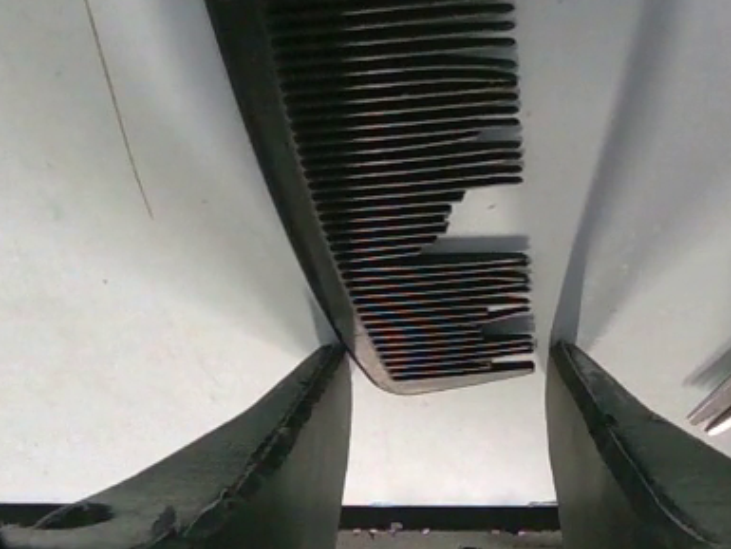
Distance of the spot at (264, 92) from the lens?
[A] 10.7 cm
[B] 7.2 cm
[A] 10.7 cm
Distance of the spot at (224, 141) from the lens?
[A] 7.0 cm
[B] 19.1 cm
[C] 11.6 cm
[C] 11.6 cm
Distance of the spot at (682, 454) from the lens?
[A] 4.5 cm
[B] 9.0 cm
[C] 35.6 cm
[D] 17.9 cm
[B] 9.0 cm
